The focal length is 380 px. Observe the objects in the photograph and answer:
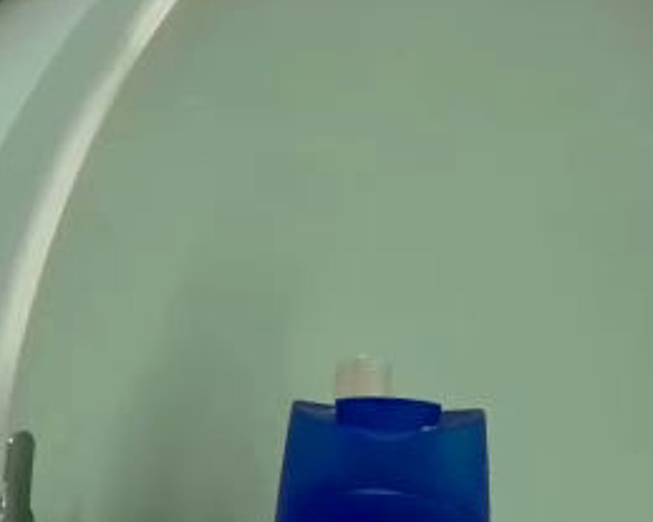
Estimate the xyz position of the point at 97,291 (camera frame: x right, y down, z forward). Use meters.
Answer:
(-0.351, 0.027, 0.564)

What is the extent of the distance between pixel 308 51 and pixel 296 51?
2.5 centimetres

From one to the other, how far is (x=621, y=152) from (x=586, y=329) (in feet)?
0.96

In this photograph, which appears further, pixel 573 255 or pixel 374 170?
pixel 374 170

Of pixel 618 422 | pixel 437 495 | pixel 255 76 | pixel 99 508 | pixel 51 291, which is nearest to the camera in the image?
pixel 437 495

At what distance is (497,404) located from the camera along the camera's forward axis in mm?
354

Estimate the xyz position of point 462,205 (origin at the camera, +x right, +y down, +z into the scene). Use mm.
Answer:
(168, -76, 482)

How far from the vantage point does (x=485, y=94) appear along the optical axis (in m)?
0.57

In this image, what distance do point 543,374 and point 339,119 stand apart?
1.507 ft

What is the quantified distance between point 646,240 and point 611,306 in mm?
117

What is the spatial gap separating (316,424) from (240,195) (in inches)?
20.32

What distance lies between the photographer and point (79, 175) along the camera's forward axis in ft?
2.36

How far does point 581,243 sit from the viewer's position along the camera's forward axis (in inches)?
16.68

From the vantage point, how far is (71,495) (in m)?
0.41

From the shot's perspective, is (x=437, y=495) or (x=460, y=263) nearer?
(x=437, y=495)

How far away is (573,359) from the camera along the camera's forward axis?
0.36m

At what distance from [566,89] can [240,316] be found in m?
0.59

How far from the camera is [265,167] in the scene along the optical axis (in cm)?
58.7

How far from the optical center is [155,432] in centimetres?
42.9

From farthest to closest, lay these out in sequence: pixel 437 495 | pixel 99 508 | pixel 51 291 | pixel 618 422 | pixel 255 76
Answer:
pixel 255 76
pixel 51 291
pixel 99 508
pixel 618 422
pixel 437 495

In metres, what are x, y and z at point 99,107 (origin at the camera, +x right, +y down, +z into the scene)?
(-0.472, -0.348, 0.796)

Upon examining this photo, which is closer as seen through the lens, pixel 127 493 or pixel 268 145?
pixel 127 493

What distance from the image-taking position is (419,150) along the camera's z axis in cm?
54.0
